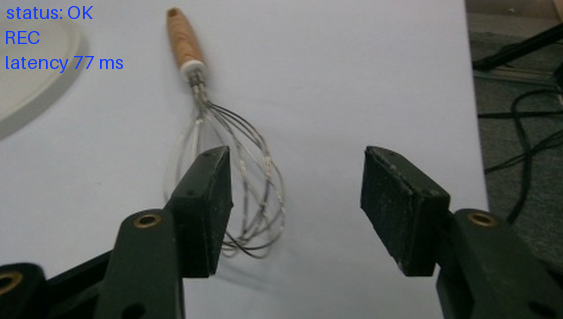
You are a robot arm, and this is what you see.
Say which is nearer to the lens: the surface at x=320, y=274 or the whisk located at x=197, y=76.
surface at x=320, y=274
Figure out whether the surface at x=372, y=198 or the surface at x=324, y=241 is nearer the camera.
surface at x=372, y=198
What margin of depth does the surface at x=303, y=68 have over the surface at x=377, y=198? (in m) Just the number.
0.137
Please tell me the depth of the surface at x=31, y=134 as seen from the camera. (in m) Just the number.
0.218
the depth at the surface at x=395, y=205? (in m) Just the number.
0.083
